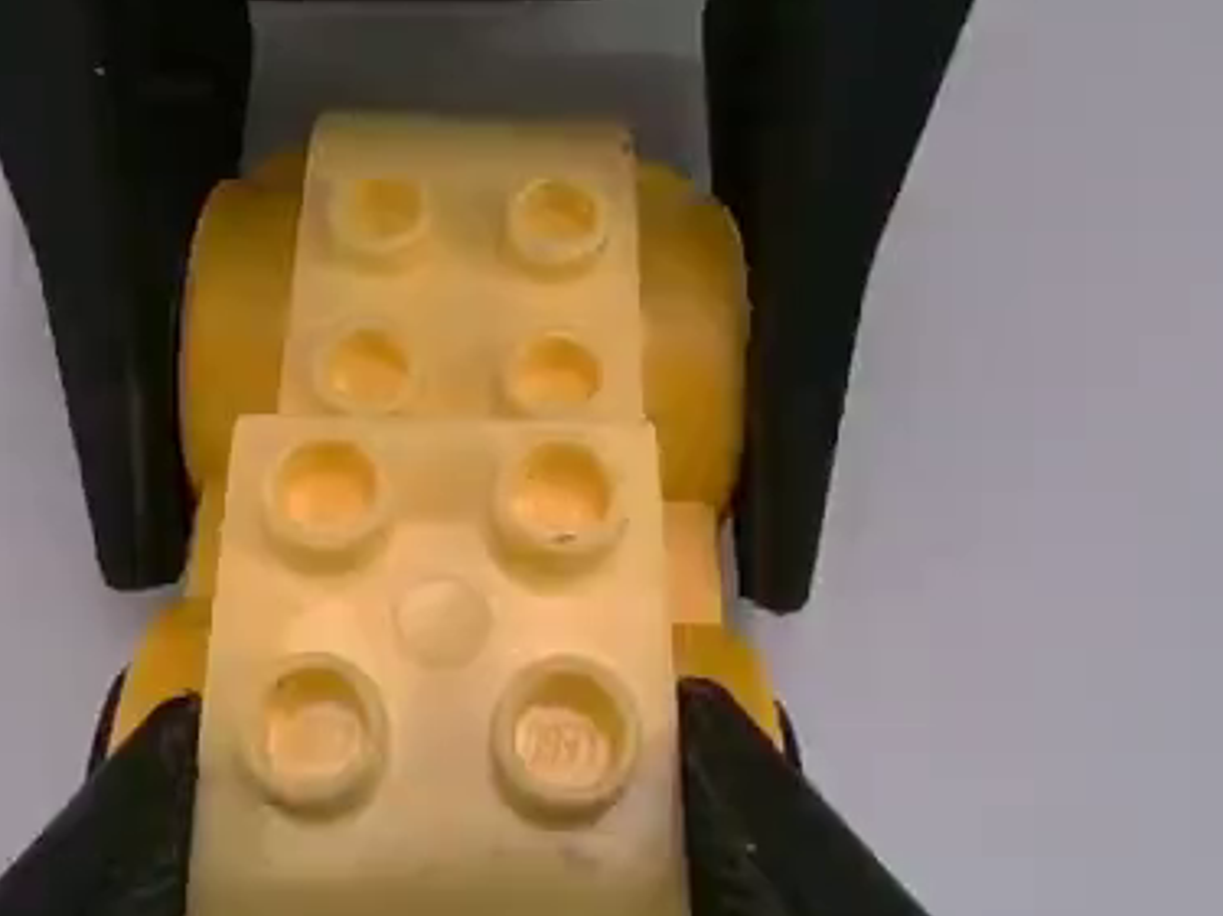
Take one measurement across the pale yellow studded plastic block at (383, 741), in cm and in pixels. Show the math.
Actual size ≈ 3.1 cm
Edge pixels: (200, 741), (673, 741)
Size in pixels = 673 - 200 = 473 px
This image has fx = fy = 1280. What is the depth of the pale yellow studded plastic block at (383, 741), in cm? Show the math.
Distance from the camera = focal length * actual size / size in pixels = 1280 * 3.1 / 473 = 8.4 cm
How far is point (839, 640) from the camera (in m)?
0.14
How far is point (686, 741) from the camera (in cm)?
8.3
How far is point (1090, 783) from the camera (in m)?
0.14
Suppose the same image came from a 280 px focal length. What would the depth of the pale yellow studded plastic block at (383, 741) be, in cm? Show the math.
Distance from the camera = focal length * actual size / size in pixels = 280 * 3.1 / 473 = 1.8 cm
